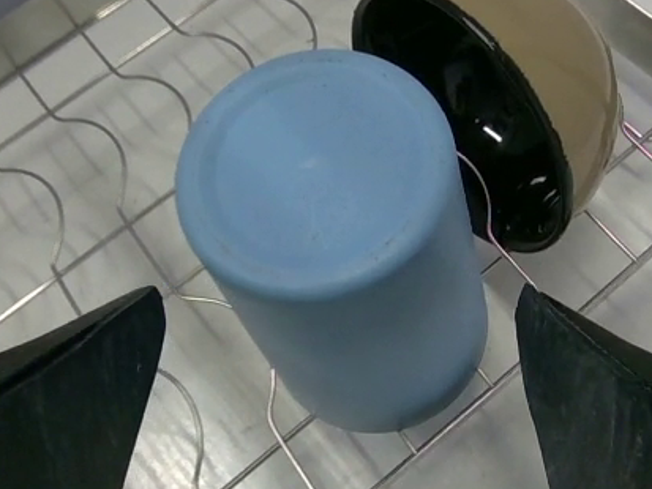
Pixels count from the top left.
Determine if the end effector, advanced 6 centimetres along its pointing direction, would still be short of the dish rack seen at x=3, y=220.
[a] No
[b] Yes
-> b
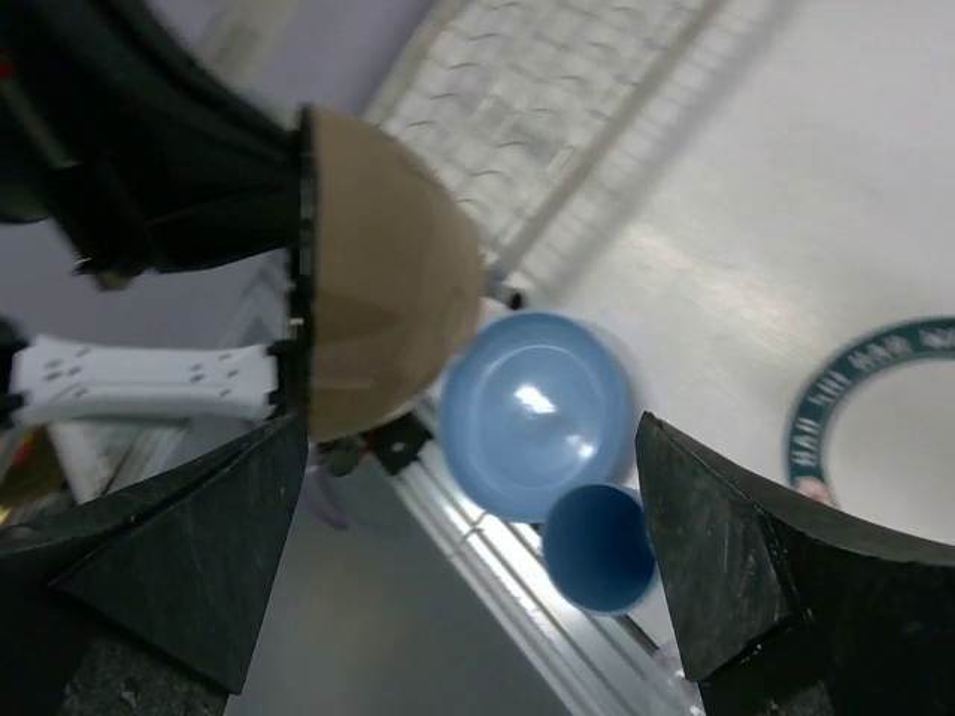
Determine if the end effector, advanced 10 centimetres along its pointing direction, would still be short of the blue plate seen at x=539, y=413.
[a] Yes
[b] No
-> a
